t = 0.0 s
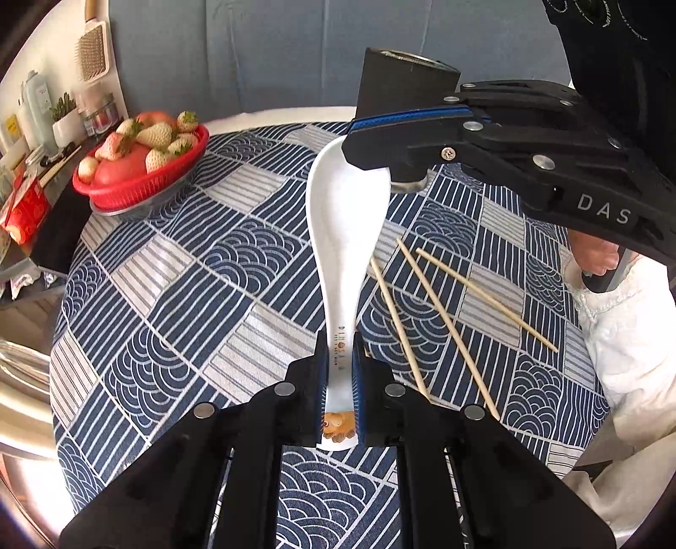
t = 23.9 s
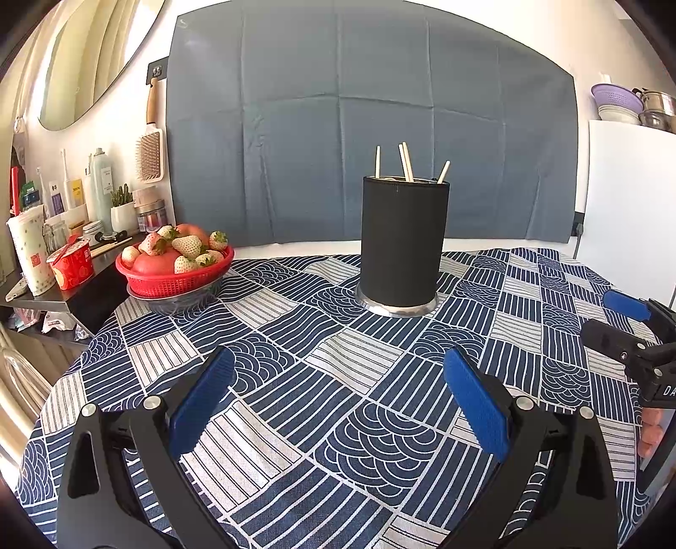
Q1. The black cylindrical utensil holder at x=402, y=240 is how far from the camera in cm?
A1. 28.0

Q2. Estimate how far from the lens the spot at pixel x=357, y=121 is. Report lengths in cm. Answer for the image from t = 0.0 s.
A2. 9.3

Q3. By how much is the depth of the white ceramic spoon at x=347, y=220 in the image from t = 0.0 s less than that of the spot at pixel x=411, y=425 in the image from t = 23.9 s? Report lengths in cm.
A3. 6.8

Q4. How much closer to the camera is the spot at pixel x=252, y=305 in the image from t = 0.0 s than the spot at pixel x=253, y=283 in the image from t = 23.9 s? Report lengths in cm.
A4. 19.5

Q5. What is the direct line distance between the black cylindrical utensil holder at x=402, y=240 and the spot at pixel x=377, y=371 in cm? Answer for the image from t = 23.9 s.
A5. 14.2

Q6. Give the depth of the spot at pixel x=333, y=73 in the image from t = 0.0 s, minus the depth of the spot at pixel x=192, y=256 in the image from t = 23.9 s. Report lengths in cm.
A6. 8.1

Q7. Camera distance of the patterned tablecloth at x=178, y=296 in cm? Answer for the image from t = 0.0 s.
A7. 19.4

